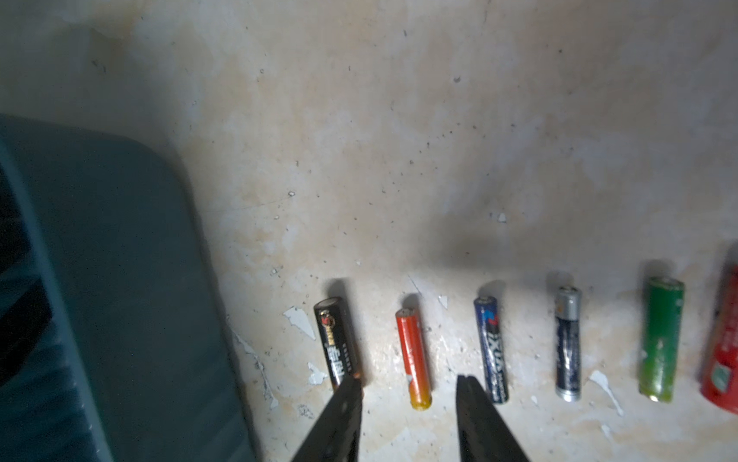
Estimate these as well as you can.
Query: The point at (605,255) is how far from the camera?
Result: 4.2 inches.
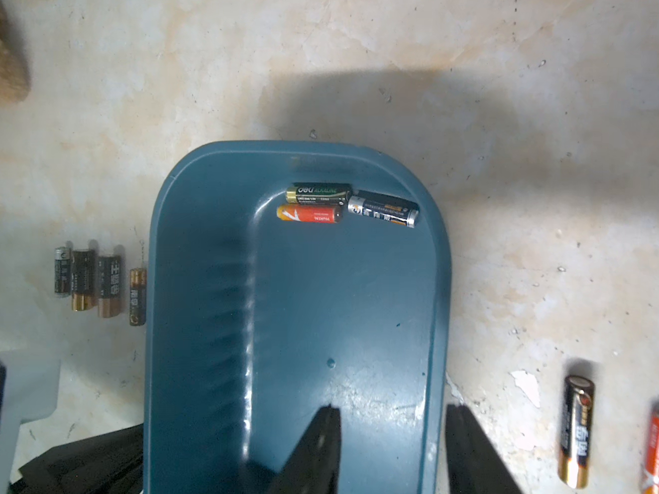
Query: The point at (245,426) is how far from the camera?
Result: 10.0 inches.
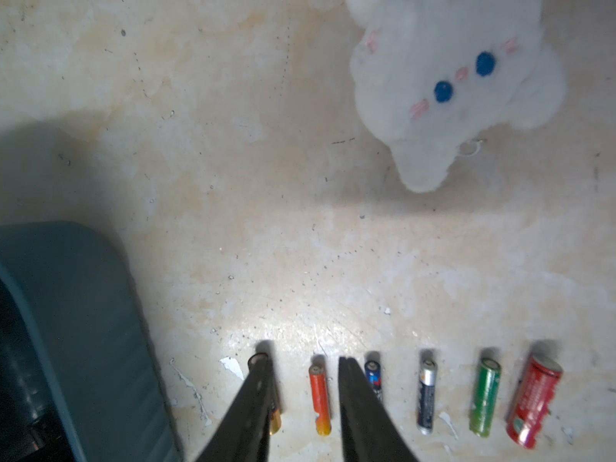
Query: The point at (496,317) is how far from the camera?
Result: 6.0 inches.
